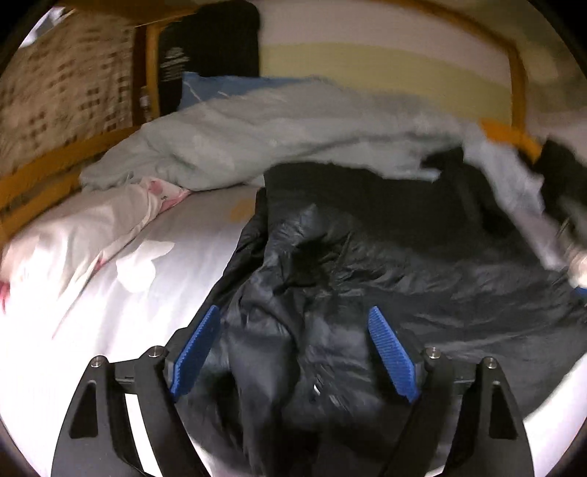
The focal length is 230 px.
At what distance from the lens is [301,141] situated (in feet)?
1.635

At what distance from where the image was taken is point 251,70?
2.396 feet

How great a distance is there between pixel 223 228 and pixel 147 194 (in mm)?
246

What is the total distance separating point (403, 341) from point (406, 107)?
0.758m

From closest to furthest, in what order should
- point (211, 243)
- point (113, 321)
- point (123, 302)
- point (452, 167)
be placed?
point (113, 321) → point (123, 302) → point (211, 243) → point (452, 167)

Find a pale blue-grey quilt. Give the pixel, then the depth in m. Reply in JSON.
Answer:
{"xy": [275, 136], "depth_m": 0.498}

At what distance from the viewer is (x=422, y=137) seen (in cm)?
55.0

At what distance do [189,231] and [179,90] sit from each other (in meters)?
0.828

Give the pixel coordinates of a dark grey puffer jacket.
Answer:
(404, 257)

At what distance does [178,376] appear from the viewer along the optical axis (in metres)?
0.061

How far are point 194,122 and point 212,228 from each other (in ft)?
1.218

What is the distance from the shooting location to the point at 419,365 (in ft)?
0.206

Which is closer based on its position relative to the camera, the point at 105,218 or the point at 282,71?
the point at 105,218

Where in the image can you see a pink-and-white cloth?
(92, 220)

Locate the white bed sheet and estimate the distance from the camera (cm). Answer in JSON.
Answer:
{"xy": [128, 312], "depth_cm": 20.5}

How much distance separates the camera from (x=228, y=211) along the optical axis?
444mm

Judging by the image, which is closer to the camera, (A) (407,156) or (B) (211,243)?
(B) (211,243)

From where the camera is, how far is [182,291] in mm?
245

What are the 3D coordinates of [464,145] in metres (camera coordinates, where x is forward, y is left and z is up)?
(0.493, -0.529, 0.307)

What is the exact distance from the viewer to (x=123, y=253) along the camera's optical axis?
31.7 centimetres

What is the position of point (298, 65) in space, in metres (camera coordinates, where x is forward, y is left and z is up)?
(0.735, -0.027, 0.763)
